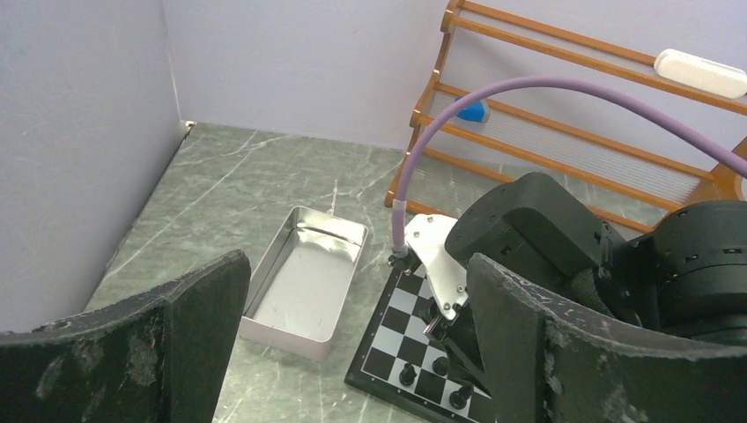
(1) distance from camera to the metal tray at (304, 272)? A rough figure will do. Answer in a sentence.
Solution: The camera is separated from the metal tray at (304, 272) by 534 millimeters.
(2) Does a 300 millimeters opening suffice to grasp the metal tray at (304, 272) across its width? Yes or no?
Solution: Yes.
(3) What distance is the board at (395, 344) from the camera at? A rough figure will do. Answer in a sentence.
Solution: From where the picture was taken, the board at (395, 344) is about 464 millimeters away.
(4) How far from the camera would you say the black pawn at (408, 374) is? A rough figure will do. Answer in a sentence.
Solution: The range from the camera to the black pawn at (408, 374) is 421 millimeters.
